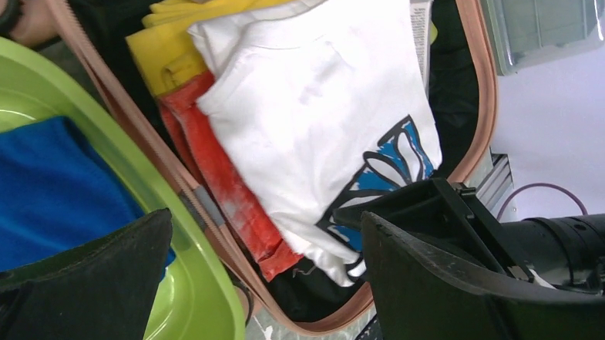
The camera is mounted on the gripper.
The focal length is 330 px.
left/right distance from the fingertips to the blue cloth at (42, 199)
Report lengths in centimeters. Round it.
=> 15 centimetres left.
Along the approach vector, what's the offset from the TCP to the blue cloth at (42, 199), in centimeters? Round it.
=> 5 centimetres.
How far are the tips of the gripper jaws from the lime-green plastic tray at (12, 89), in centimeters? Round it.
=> 18 centimetres.
